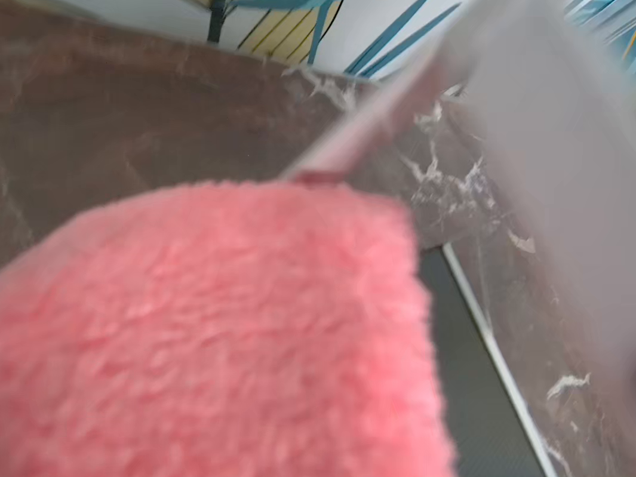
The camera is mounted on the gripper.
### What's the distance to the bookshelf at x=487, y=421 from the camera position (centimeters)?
Approximately 32.2 cm.

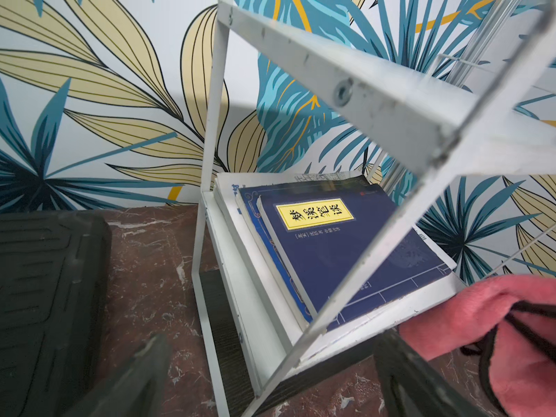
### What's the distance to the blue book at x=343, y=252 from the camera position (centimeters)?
Approximately 22.7 cm.

